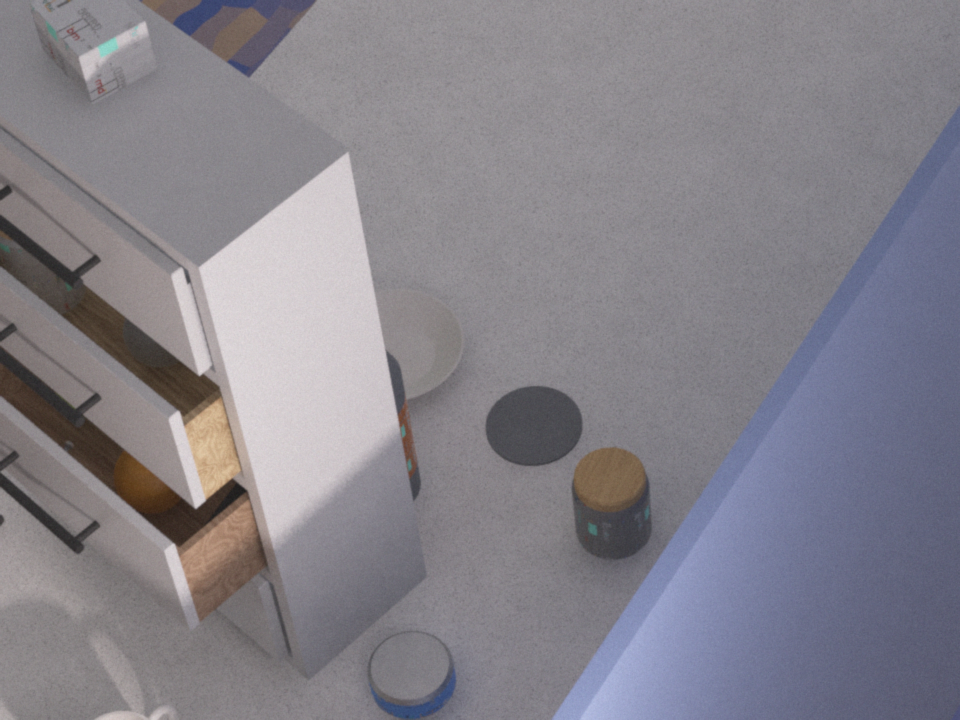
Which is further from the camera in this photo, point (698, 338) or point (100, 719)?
point (698, 338)

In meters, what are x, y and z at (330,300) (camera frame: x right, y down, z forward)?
(-0.129, -0.051, 2.239)

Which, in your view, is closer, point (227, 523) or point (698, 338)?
point (227, 523)

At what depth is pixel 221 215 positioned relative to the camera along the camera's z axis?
83.03 inches

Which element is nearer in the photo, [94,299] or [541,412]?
[94,299]

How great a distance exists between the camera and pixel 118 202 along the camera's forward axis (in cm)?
212.8

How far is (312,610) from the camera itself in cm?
250.4

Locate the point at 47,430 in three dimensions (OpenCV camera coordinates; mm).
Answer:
(-430, 70, 2574)

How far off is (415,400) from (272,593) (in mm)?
366

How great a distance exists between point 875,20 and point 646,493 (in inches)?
31.01

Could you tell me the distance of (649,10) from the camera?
3.115 meters

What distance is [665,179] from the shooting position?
294.4 centimetres

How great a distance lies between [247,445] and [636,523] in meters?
0.491

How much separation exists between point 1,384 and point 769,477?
0.781m

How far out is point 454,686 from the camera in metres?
2.545

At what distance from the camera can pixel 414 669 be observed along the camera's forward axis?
2.529 meters

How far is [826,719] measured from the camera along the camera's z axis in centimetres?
288.8
